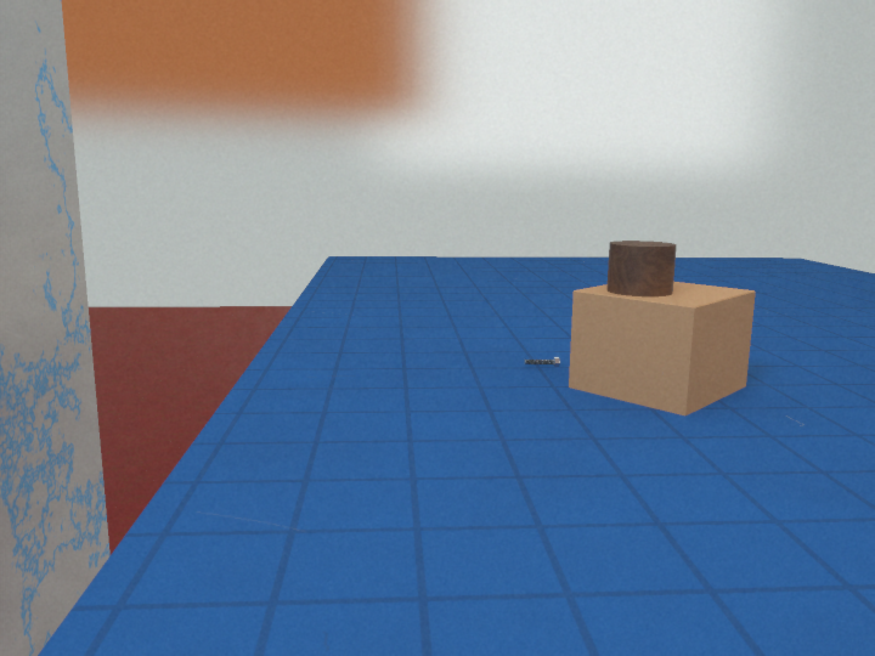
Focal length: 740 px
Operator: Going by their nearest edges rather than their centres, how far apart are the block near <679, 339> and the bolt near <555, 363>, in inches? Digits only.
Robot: 1.0
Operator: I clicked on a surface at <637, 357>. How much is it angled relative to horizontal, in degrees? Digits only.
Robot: 90
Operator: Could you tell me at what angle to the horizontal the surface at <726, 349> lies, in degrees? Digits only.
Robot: 90
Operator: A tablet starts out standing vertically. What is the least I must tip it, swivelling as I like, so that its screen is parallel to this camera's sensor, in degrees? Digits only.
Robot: 12
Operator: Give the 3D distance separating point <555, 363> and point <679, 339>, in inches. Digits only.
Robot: 3.6
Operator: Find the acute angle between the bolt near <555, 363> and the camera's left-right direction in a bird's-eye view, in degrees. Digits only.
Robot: 1
